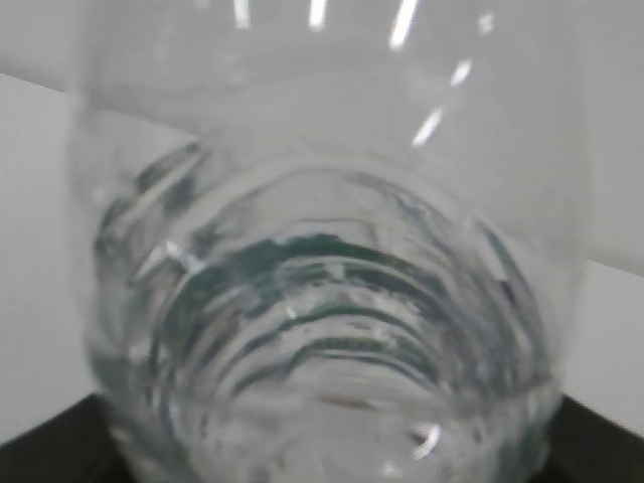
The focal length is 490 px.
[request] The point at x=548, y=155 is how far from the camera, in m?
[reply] About 0.387 m
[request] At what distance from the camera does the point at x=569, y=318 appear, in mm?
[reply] About 382 mm
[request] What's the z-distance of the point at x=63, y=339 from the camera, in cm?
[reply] About 30.9 cm
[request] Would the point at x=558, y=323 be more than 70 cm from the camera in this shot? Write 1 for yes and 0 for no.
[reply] 0
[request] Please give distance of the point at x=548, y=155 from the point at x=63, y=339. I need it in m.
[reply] About 0.367 m
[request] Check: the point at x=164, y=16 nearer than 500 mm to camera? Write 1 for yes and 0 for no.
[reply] 1
